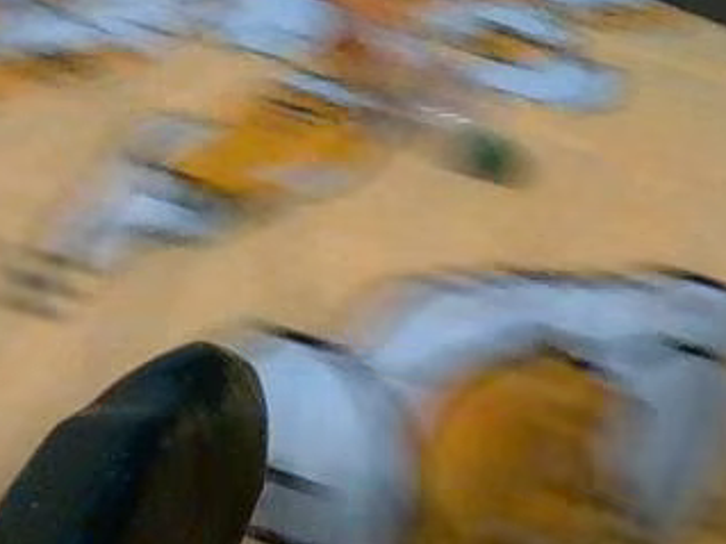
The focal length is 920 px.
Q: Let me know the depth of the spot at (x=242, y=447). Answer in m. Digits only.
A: 0.101
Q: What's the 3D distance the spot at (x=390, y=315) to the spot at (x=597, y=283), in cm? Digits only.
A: 11.0
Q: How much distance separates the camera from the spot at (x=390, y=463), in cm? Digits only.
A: 38.1
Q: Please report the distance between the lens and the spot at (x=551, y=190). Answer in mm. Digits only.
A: 514
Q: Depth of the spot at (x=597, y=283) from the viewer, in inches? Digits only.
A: 17.7
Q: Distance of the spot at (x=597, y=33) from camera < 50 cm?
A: Nope.
